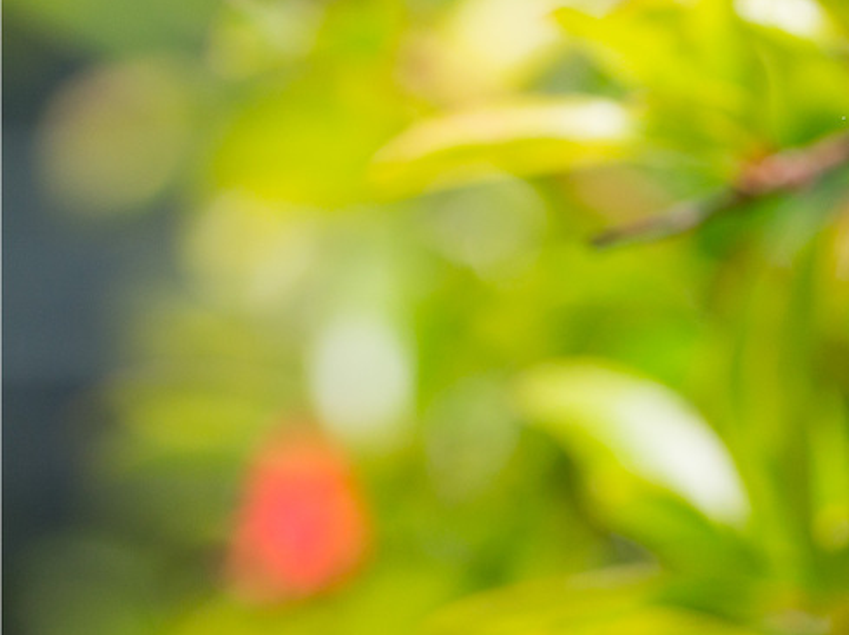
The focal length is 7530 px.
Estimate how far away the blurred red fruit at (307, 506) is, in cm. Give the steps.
Endpoints: (298, 432), (298, 598)
Physical span ≈ 3.4 cm
Span in the image = 598 - 432 = 166 px
Depth = focal length × physical span / span in the image = 7530 × 3.4 / 166 = 154.2 cm
